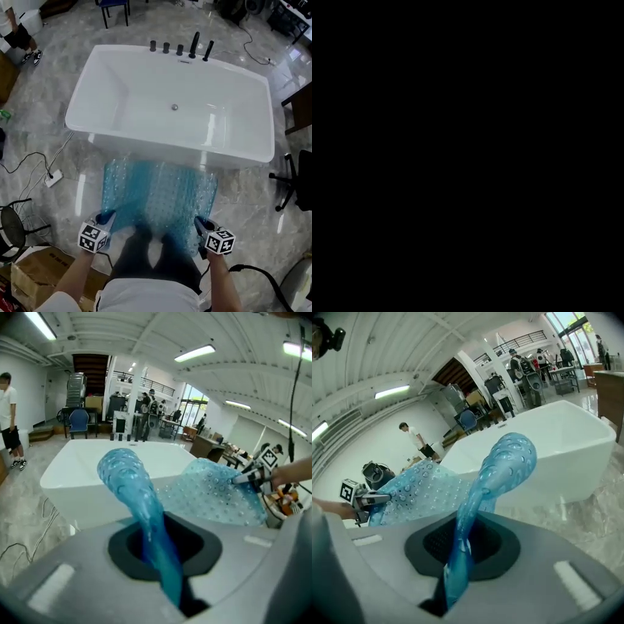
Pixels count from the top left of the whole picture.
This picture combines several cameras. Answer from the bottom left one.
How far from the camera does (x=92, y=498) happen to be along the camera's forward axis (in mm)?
499

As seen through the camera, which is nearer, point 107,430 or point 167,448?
point 167,448

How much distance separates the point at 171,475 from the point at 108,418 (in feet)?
11.044

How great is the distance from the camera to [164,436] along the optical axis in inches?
150.82

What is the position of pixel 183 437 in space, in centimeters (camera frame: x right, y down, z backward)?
(141.7, -155.0, -446.2)

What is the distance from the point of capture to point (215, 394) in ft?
10.194

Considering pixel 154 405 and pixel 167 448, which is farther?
pixel 154 405

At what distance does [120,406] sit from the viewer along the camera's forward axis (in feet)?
8.902

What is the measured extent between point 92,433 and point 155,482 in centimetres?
293.4

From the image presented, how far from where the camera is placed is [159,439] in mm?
3452

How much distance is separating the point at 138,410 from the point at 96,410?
4.754 feet

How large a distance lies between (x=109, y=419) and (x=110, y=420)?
0.049 m

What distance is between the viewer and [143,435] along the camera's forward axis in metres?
2.902

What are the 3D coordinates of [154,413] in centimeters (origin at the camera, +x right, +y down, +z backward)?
(-5.2, -159.9, -245.4)

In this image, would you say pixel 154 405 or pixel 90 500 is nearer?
pixel 90 500

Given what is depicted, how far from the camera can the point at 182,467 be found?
87.5 cm

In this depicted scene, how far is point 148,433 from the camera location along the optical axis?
9.329 feet
